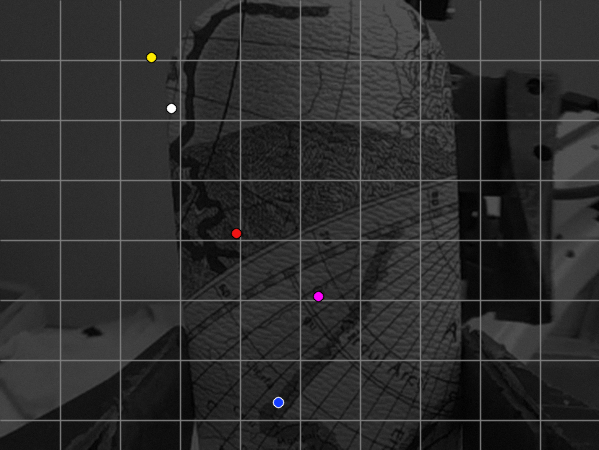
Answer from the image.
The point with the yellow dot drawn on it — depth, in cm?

73.2

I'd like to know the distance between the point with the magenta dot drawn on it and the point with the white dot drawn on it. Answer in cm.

4.8

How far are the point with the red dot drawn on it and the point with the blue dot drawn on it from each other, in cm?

3.5

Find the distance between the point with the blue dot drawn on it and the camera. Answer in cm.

12.6

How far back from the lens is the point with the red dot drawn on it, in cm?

12.3

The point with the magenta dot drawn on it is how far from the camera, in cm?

12.1

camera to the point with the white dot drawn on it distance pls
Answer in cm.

12.9

